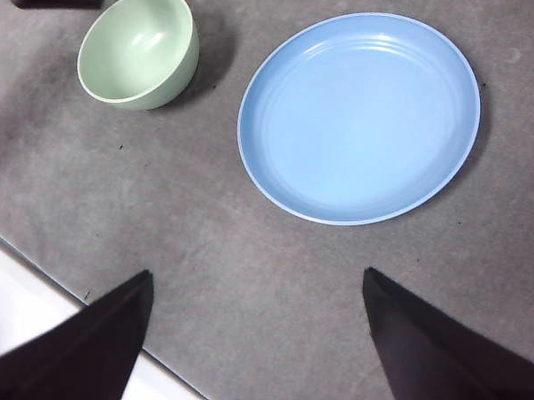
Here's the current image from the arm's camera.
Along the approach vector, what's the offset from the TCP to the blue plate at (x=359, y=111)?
Approx. 255 millimeters.
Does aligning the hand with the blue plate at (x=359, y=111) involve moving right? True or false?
True.
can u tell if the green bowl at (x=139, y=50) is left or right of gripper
Left for the green bowl at (x=139, y=50).
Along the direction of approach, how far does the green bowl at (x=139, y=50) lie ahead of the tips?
Roughly 383 millimeters ahead of the tips.
